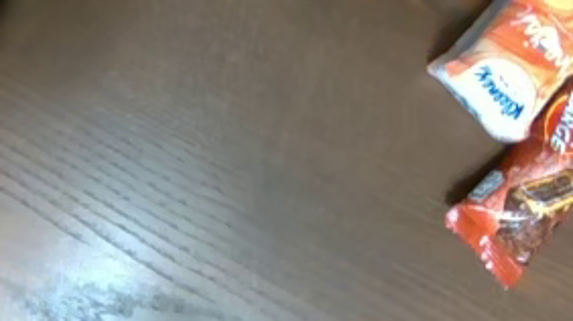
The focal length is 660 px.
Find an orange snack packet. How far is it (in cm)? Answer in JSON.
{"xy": [541, 33], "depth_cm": 29.8}
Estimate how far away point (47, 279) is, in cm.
34.0
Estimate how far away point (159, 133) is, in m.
0.34
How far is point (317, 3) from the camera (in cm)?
33.2
